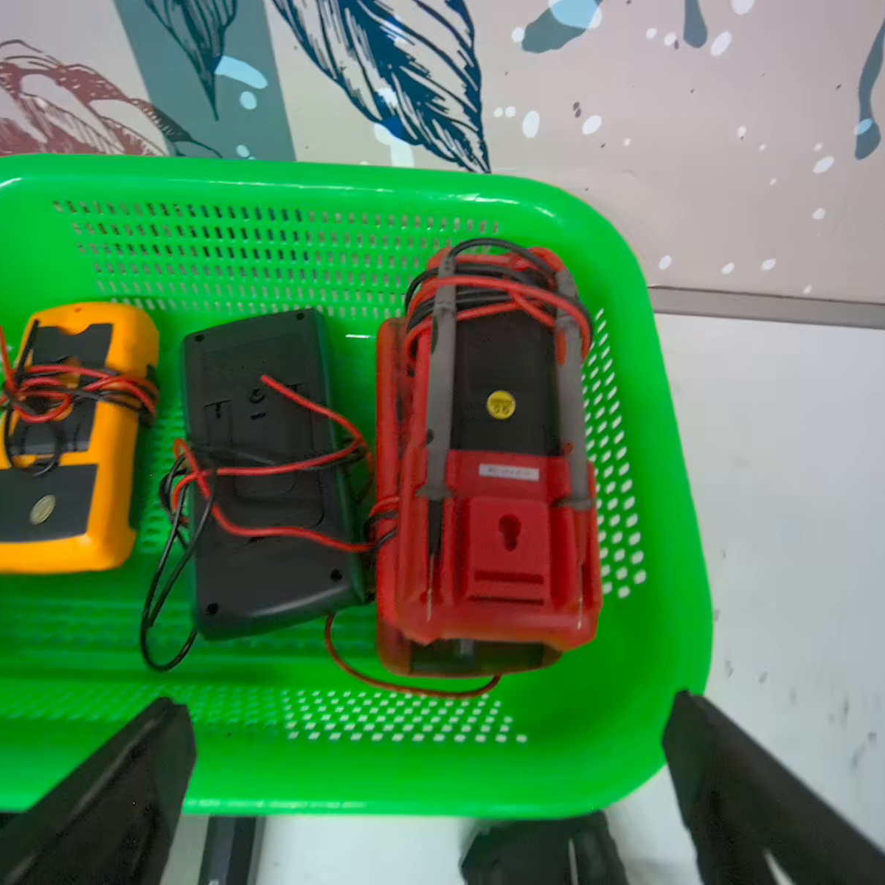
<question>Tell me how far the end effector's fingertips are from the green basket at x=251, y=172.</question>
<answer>26.4 centimeters</answer>
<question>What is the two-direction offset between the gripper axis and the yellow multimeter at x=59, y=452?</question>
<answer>left 18.4 centimeters, then down 2.8 centimeters</answer>
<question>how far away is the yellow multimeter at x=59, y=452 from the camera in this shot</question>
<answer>24.7 centimeters</answer>
